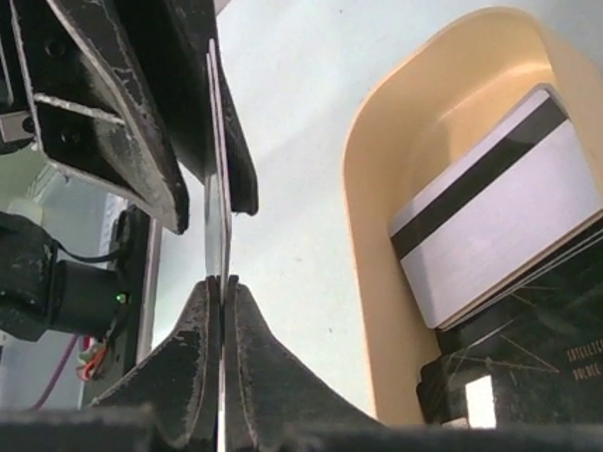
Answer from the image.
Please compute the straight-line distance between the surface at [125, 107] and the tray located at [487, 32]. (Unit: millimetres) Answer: 155
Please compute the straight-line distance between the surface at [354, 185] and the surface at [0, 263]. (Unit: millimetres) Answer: 311
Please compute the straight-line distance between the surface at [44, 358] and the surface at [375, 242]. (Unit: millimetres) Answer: 566
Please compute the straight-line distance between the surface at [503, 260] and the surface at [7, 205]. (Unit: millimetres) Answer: 818
